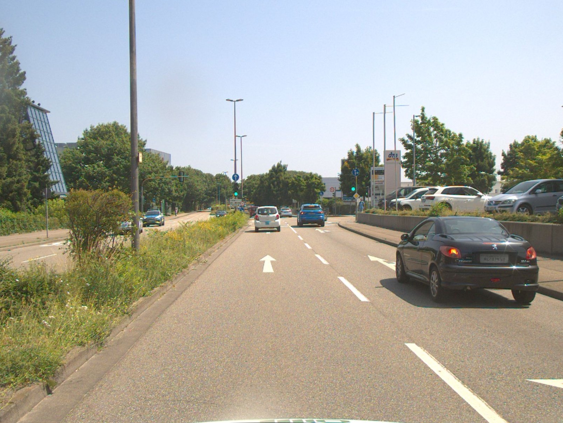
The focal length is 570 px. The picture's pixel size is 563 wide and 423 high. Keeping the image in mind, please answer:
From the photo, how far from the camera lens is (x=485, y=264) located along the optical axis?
8.69 meters

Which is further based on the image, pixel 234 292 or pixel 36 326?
pixel 234 292

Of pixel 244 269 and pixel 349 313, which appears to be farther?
pixel 244 269

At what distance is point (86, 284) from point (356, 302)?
14.0 feet

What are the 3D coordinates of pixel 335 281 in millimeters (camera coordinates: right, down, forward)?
(1129, 1392, 11937)

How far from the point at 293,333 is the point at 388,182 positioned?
41.5 m

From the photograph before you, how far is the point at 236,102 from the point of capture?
48.6m

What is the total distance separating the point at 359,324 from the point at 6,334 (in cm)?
434

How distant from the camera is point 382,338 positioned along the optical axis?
6767 mm

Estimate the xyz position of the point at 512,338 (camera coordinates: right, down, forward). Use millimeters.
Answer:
(2762, 1454, 6850)

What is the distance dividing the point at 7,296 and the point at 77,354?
6.21ft

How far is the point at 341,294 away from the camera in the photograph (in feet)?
33.9

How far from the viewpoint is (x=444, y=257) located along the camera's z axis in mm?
8918

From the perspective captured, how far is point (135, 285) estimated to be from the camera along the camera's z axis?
26.2 ft

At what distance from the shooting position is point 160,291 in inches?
382

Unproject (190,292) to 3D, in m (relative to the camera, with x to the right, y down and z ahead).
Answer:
(-1.65, 1.40, 10.29)

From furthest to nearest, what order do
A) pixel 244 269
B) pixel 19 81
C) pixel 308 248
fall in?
pixel 19 81
pixel 308 248
pixel 244 269

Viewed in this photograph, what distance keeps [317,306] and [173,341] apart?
307cm

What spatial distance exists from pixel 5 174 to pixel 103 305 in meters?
45.7

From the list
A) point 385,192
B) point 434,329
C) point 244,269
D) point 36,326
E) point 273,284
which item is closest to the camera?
point 36,326

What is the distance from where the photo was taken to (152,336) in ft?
22.1

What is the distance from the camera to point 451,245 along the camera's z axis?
29.2 feet

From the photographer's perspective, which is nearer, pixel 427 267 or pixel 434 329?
pixel 434 329
